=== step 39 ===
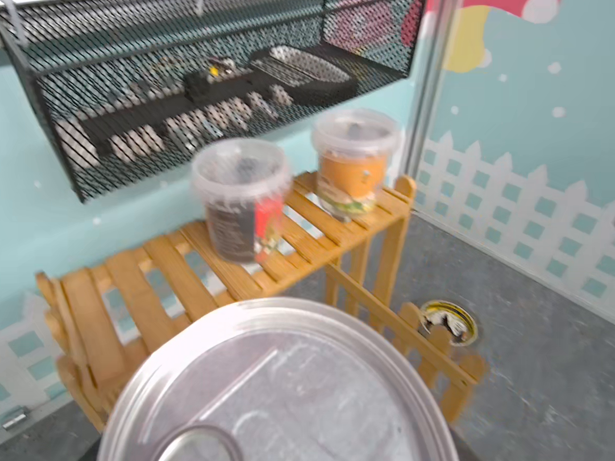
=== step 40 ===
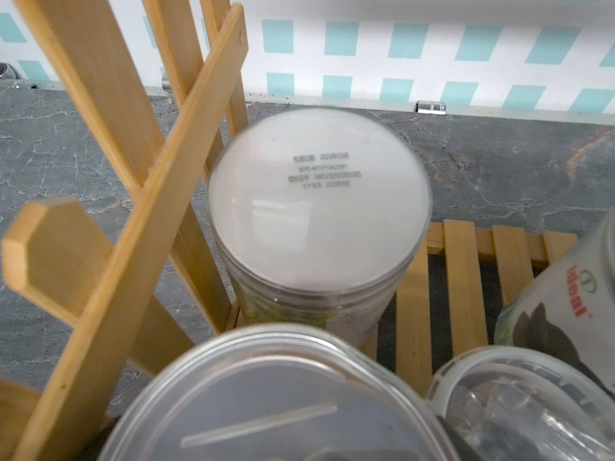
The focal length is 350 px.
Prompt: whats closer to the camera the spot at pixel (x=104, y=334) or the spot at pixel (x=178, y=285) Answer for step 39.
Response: the spot at pixel (x=104, y=334)

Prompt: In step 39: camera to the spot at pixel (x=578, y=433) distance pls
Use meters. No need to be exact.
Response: 0.46 metres

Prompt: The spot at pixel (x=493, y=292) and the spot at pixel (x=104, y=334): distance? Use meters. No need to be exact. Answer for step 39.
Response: 0.62 metres

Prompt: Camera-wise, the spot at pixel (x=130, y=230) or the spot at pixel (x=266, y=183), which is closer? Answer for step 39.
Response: the spot at pixel (x=266, y=183)

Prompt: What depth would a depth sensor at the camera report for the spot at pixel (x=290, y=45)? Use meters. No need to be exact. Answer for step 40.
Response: 0.34 metres

